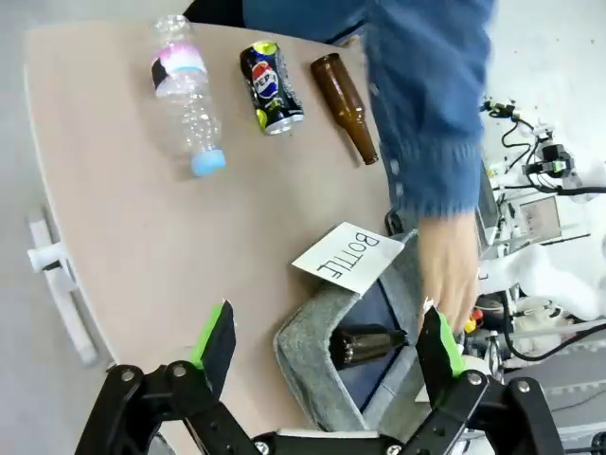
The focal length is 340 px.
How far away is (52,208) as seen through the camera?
0.741ft

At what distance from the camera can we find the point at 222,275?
1.127 feet

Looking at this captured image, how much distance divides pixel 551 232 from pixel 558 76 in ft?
5.428

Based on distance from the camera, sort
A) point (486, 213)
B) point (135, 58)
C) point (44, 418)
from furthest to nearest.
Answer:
point (486, 213), point (135, 58), point (44, 418)

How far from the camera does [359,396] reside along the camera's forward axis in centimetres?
46.6

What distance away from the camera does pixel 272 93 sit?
39.0cm

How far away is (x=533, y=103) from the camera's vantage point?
2867 mm

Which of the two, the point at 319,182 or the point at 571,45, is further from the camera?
the point at 571,45

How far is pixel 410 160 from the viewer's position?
0.314m

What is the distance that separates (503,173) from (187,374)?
2628 millimetres

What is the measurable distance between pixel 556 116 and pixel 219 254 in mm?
3860

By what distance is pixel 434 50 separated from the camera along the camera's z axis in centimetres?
25.9

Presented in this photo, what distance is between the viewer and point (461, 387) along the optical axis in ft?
0.281

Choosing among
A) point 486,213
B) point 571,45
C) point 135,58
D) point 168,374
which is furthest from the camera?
point 571,45

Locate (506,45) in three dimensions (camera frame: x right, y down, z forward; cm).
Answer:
(213.6, -197.2, 278.0)

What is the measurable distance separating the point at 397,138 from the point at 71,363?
13.80 inches

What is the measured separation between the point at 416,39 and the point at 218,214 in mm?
260

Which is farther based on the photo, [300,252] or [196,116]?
[300,252]

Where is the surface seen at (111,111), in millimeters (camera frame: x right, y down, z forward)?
(-181, -114, 276)

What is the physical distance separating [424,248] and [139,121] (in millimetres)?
313

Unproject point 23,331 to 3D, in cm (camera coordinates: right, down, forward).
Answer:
(-21.4, 7.5, 19.2)

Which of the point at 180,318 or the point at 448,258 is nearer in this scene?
the point at 180,318

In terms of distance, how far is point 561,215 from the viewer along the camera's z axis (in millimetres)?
2789
